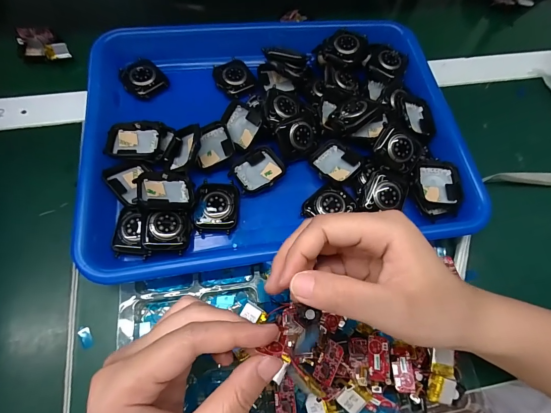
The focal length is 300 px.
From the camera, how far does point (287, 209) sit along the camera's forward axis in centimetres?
26.6

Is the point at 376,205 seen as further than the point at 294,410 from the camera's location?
Yes

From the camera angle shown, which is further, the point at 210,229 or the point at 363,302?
the point at 210,229

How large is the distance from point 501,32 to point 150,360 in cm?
108.9

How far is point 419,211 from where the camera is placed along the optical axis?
10.26 inches

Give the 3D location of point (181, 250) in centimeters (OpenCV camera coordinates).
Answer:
(-7.3, 3.4, 23.2)

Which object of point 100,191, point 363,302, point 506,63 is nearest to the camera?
point 363,302

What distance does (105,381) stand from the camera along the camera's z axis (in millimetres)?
131

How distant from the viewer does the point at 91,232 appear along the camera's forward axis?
0.737 ft

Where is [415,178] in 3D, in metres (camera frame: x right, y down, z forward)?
(0.123, -0.025, 0.263)

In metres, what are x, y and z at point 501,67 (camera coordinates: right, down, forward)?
(0.282, -0.174, 0.376)

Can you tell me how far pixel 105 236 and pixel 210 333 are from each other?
0.456 ft

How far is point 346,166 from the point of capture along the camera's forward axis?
0.274 meters

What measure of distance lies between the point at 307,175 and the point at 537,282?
9.44 inches

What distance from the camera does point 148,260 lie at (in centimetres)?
23.4

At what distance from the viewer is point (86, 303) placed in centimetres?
24.2

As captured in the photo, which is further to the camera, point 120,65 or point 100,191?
point 120,65

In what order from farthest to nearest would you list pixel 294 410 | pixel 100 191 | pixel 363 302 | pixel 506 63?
pixel 506 63
pixel 100 191
pixel 294 410
pixel 363 302

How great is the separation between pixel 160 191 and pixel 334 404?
20.8 cm

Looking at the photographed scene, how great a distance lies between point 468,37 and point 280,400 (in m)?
1.043

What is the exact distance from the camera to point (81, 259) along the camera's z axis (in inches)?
8.34

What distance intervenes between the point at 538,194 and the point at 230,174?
30.4 cm

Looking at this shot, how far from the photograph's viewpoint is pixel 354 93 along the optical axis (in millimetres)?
299
